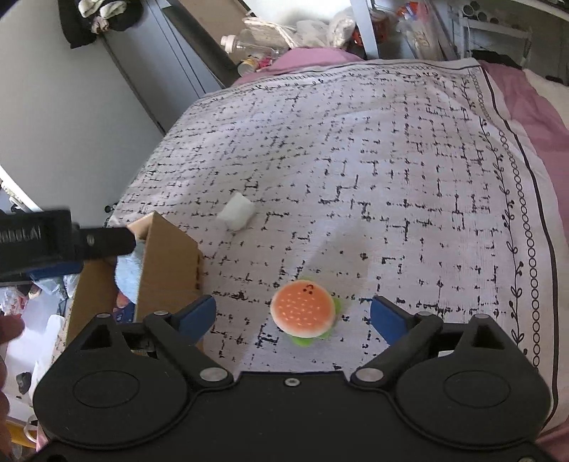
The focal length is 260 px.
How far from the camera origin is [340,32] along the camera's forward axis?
0.605 metres

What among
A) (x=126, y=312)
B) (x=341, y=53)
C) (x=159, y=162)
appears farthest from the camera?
(x=341, y=53)

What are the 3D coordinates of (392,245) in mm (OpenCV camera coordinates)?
(98, 11, 246)

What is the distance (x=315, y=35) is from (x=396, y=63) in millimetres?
344

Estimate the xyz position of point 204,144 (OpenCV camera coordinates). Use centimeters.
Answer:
(-18.0, -18.6, 50.5)

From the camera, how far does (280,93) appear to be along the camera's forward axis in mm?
517

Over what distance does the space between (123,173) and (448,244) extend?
166.1 cm

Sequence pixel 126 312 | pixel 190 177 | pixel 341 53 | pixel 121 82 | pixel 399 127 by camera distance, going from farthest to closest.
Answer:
pixel 121 82 > pixel 341 53 > pixel 190 177 > pixel 399 127 > pixel 126 312

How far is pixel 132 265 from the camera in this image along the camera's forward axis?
0.240 metres

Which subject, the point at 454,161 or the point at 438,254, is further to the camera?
the point at 454,161

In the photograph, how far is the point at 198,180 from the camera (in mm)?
432

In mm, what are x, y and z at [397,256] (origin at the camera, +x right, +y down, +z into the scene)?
(100, 21, 239)

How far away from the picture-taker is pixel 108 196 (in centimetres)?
125.6

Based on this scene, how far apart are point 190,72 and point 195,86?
0.091 meters

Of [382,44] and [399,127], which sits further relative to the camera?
[382,44]

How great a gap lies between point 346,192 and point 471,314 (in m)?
0.190

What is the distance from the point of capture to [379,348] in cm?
19.9

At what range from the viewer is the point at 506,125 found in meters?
0.290

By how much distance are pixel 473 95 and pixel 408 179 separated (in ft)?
0.923

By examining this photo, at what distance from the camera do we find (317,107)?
0.441 metres

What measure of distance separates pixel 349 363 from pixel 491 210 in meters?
0.218

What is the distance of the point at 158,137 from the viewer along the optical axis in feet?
5.096

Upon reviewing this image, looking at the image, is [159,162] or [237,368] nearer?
[237,368]
